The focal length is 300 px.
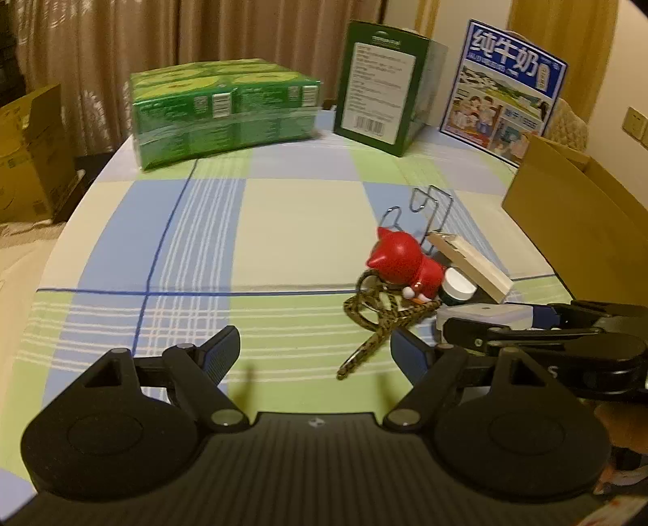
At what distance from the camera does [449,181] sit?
42.5 centimetres

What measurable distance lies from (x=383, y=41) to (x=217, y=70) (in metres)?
0.255

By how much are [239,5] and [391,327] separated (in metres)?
1.362

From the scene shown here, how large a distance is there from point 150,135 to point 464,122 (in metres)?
0.593

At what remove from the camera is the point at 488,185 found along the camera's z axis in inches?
17.42

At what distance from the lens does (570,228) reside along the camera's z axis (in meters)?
0.276

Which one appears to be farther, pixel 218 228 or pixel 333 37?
pixel 333 37

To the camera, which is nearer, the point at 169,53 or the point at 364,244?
the point at 364,244

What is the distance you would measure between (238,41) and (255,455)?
1417 mm

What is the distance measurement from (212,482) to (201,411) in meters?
0.022

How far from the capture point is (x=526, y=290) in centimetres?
27.8

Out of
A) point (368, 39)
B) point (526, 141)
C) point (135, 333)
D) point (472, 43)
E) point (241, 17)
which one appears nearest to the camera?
point (135, 333)

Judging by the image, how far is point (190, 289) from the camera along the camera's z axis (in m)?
0.228

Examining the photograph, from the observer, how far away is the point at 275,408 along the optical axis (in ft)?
0.567

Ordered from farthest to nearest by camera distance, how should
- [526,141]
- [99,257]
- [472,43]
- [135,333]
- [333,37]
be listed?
[333,37] → [526,141] → [472,43] → [99,257] → [135,333]

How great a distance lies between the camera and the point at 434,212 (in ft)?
1.145

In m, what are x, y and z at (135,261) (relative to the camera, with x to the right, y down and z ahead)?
(-0.163, 0.003, 0.237)

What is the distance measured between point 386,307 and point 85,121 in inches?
63.33

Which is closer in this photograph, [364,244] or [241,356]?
[241,356]

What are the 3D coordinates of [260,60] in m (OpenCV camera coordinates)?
(-0.107, -0.380, 0.486)

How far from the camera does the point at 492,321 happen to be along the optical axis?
166mm

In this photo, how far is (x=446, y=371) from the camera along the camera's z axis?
8.0cm

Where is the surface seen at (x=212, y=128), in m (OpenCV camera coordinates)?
(-0.133, -0.167, 0.347)
